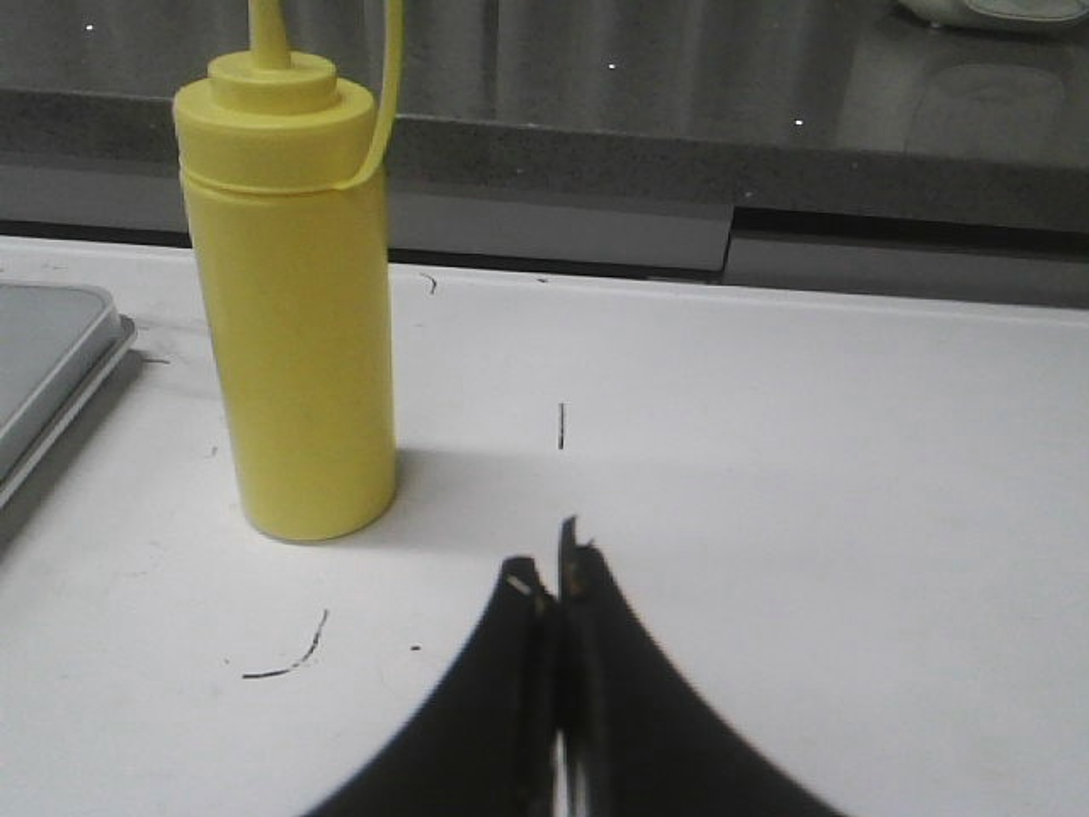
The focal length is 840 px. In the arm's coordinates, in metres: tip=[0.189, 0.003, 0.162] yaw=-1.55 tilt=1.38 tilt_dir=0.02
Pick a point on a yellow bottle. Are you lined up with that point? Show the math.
Yellow bottle: pixel (281, 140)
Where the gripper would land if lowered vertically: below the image
Error right in the image ≈ -0.078 m
Error up in the image ≈ 0.159 m
Image right, in the arm's axes = (cos(yaw), sin(yaw)) = (cos(-1.55), sin(-1.55)) = (0.021, -1.000)
Image up, in the arm's axes = (-sin(yaw), cos(yaw)) = (1.000, 0.021)
Move = error right × image right + error up × image up = -0.078 × (0.021, -1.000) + 0.159 × (1.000, 0.021) = (0.157, 0.081) m
Goal = tip + move = (0.189, 0.003) + (0.157, 0.081) = (0.346, 0.084) m
Length of the move = √(0.157² + 0.081²) = 0.177 m
Lined up (within 0.02 m)? 0.177 ≥ 0.02, so no
